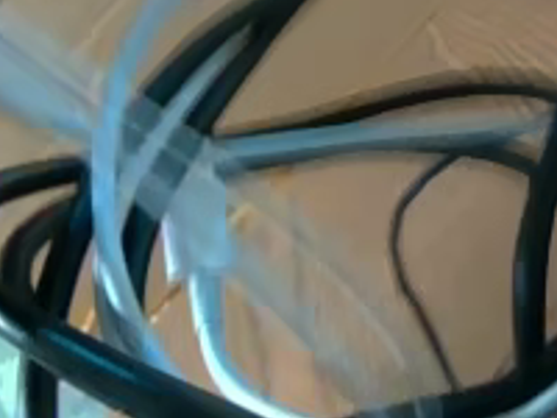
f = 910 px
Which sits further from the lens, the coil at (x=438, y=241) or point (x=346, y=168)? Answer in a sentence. Ranking point (x=346, y=168) and the coil at (x=438, y=241) by depth, the farther comes out as point (x=346, y=168).
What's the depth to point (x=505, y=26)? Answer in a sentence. Point (x=505, y=26) has a depth from the camera of 67.6 cm.
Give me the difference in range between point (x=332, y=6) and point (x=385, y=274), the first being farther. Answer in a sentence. Depth-wise, point (x=332, y=6) exceeds point (x=385, y=274) by 29.2 cm.
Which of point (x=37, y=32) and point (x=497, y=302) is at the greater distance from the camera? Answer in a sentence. When point (x=37, y=32) and point (x=497, y=302) are compared by camera distance, the farther is point (x=37, y=32).
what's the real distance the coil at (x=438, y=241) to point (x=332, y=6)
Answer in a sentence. The coil at (x=438, y=241) and point (x=332, y=6) sit about 39.0 cm from each other.
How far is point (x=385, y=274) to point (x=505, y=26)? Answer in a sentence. The real-world distance between point (x=385, y=274) and point (x=505, y=26) is approximately 23.8 cm.
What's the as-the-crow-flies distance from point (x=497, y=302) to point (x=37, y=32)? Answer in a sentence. From point (x=497, y=302) to point (x=37, y=32) it is 57.3 cm.
